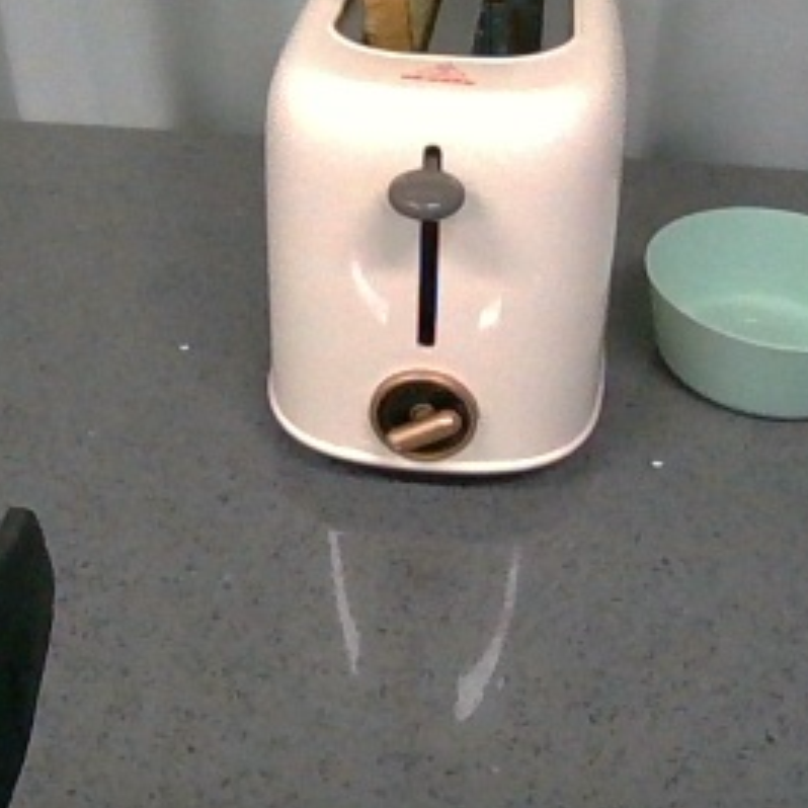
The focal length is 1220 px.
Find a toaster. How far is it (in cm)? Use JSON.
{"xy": [448, 174], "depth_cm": 38.7}
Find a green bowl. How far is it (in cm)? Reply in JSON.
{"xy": [785, 311], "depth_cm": 58.7}
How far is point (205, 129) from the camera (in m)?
0.78
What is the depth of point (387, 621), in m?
0.42
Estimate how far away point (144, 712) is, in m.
0.38
